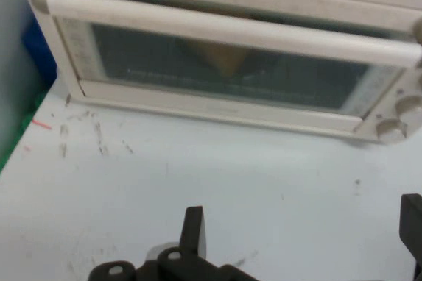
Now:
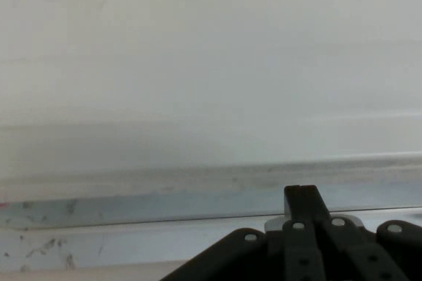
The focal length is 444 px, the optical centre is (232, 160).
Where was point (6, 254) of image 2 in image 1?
[52, 114]
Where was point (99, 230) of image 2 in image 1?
[122, 112]
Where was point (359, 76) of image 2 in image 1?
out of view
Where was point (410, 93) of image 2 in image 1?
out of view
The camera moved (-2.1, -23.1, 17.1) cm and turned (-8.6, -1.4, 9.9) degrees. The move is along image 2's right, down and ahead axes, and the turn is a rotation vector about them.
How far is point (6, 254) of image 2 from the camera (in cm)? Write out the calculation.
Match in image 1: (52, 114)
Lens distortion: small
Without the rotation = (52, 114) rotated by (8.6, 1.4, -9.9) degrees = (50, 78)
Shift in y = 78 - 254 = -176 px
Pixels from centre = 78 - 160 = -82 px
Depth = (focal length · move down - pixels from centre · move ahead) / shift = (444 · (-23.1) - (-82) · 17.1) / (-176) = (-10256.4 - (-1402.2)) / (-176) = -8854.2 / (-176) = 50.3 cm
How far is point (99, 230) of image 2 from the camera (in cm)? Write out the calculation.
Match in image 1: (122, 112)
Lens distortion: small
Without the rotation = (122, 112) rotated by (8.6, 1.4, -9.9) degrees = (118, 63)
Shift in y = 63 - 230 = -167 px
Pixels from centre = 63 - 160 = -97 px
Depth = (focal length · move down - pixels from centre · move ahead) / shift = (444 · (-23.1) - (-97) · 17.1) / (-167) = (-10256.4 - (-1658.7)) / (-167) = -8597.7 / (-167) = 51.5 cm
